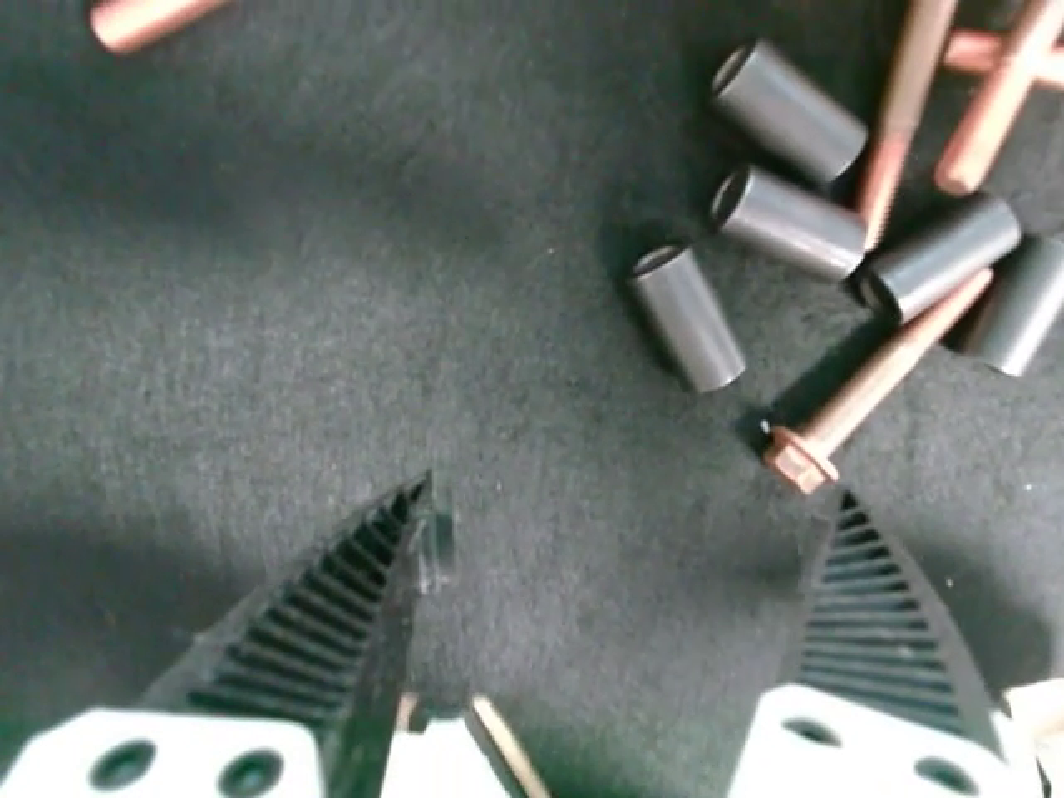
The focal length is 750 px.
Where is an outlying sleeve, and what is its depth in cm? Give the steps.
Location: (689, 318)
Edges: (653, 252), (721, 387)
Apparent size = √((721 − 653)² + (387 − 252)²) = 151 px
Real size ≈ 3.6 cm
Distance from the camera = focal length × real size / apparent size = 750 × 3.6 / 151 = 17.9 cm
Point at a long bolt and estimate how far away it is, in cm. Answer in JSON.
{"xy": [878, 381], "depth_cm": 18.7}
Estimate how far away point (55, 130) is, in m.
0.168
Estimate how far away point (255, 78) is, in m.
0.167
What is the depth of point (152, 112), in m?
0.168
